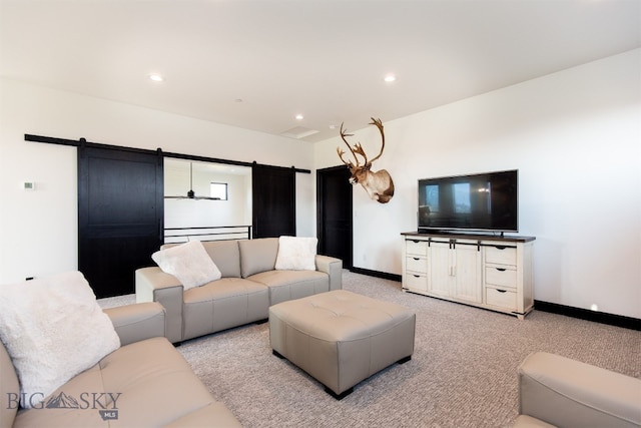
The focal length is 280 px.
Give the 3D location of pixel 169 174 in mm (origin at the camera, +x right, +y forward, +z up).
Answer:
(-2851, 5383, 739)

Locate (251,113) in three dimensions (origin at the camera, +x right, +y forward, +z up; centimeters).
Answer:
(-108, 446, 157)

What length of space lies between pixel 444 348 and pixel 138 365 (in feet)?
7.30

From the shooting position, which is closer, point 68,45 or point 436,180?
point 68,45

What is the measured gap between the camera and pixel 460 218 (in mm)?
3738

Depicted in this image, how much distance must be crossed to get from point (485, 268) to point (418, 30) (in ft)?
8.55

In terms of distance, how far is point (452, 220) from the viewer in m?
3.82

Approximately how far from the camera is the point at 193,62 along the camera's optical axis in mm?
2947

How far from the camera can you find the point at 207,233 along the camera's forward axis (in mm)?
5922

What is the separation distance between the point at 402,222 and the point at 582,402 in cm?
381

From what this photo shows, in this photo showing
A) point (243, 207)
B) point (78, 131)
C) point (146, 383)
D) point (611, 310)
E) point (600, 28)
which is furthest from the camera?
point (243, 207)

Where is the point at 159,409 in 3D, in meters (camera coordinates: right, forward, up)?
(-0.59, 1.05, -0.72)

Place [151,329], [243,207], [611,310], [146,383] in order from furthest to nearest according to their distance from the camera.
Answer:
[243,207]
[611,310]
[151,329]
[146,383]

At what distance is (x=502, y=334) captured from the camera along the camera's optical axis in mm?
2680

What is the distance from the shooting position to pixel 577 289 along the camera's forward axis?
309 centimetres

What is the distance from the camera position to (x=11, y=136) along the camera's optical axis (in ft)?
11.0

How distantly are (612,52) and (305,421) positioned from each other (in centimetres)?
423

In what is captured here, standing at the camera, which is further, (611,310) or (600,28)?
(611,310)

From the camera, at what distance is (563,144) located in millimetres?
3166

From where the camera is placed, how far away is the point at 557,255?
3225 mm

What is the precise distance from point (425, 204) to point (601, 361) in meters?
2.41

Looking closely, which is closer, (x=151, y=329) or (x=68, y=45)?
(x=151, y=329)

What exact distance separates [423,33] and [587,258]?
2.88m
